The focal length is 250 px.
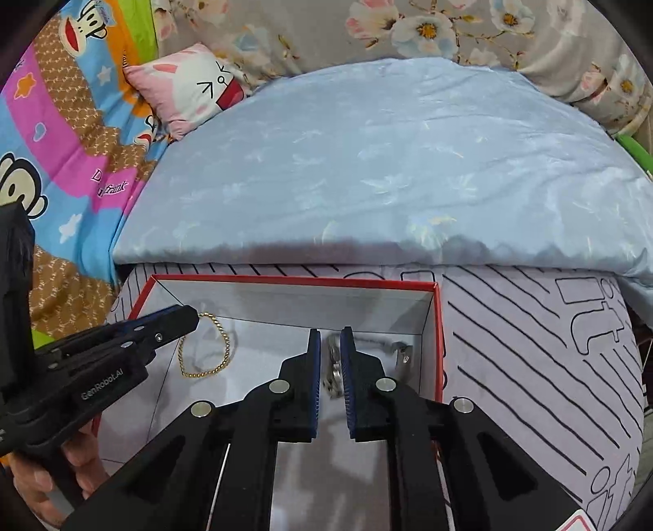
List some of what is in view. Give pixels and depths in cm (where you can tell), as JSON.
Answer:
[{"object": "grey lined mat", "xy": [531, 359], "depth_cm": 13.6}, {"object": "pink cushion", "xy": [192, 89], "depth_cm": 53.6}, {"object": "colourful cartoon sheet", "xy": [61, 163]}, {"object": "silver watch", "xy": [334, 367]}]

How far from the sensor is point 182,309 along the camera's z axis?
0.149 m

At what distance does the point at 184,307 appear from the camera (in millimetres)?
152

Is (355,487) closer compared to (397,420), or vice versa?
(397,420)

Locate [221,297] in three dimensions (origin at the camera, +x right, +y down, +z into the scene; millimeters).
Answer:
(-85, 18, 190)

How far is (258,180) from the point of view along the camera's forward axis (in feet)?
0.955

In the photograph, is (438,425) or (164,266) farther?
(164,266)

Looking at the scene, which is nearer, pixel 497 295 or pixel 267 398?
pixel 267 398

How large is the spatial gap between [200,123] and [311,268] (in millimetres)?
707

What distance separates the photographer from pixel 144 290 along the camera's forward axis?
181 millimetres

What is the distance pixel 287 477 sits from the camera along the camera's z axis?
130mm

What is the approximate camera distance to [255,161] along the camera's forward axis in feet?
1.075

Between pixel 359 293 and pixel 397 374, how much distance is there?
0.213 feet

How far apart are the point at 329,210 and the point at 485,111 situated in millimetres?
409

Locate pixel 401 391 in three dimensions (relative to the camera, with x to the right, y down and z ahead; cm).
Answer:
(2.4, 3.8, 7.3)

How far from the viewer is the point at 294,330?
0.654ft

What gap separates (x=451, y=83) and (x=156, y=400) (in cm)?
83.6

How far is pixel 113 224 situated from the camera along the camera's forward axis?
31.9cm
